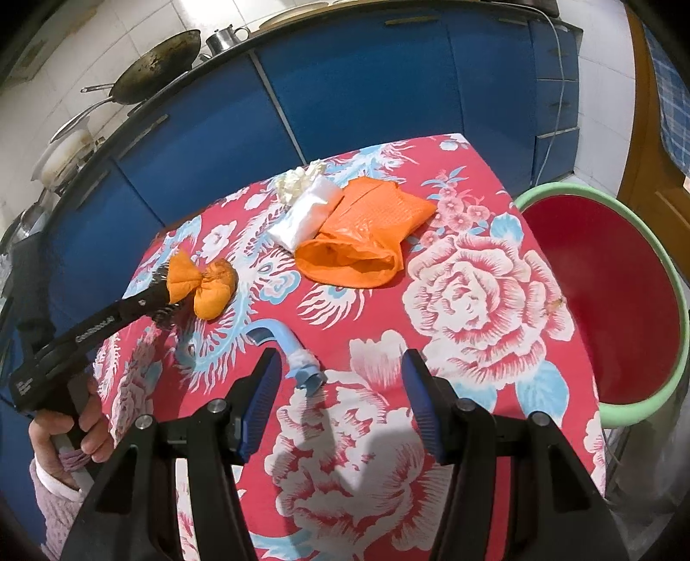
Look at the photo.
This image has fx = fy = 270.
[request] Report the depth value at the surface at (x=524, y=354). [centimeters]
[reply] 12.2 centimeters
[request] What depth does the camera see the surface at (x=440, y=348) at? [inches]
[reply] 5.7 inches
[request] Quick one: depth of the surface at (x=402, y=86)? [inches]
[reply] 19.3 inches
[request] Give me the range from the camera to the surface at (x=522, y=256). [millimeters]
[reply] 158 millimeters
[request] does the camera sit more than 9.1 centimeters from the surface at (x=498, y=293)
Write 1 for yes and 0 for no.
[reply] 1
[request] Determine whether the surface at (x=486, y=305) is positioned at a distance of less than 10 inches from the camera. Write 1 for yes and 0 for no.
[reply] 1
